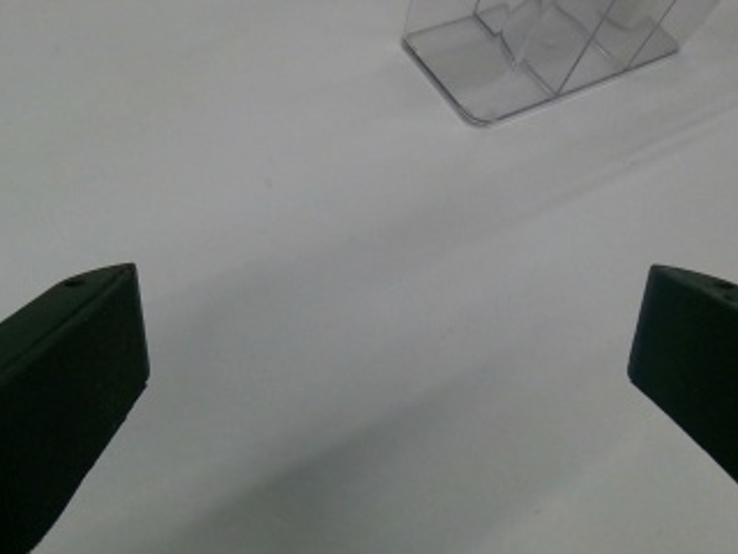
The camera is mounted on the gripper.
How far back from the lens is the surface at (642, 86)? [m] 0.228 metres
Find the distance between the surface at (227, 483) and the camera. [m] 0.130 metres
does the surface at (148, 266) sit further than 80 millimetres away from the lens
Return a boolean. true
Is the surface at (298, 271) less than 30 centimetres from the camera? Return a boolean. true
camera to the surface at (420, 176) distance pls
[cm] 18.7 centimetres
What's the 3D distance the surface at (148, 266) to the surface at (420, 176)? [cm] 10.0 centimetres
